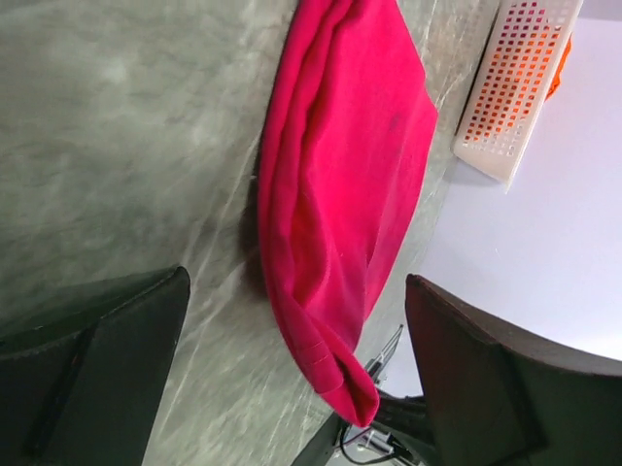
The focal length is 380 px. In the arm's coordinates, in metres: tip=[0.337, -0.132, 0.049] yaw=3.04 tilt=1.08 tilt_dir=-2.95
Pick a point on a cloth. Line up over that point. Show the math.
Cloth: at (351, 120)
Spot straight below the gripper: (215, 248)
Offset right in the image ≈ 0.080 m
Offset up in the image ≈ 0.037 m
Image right, in the arm's axes = (cos(yaw), sin(yaw)) = (cos(3.04), sin(3.04)) = (-0.995, 0.101)
Image up, in the arm's axes = (-sin(yaw), cos(yaw)) = (-0.101, -0.995)
Move = offset right · image right + offset up · image up = 0.080 · (-0.995, 0.101) + 0.037 · (-0.101, -0.995) = (-0.083, -0.029) m
Target = tip + move = (0.337, -0.132) + (-0.083, -0.029) = (0.254, -0.161) m
Length of the move = √((-0.083)² + (-0.029)²) = 0.088 m
Lined up before the move (within 0.02 m)? 0.088 ≥ 0.02, so no
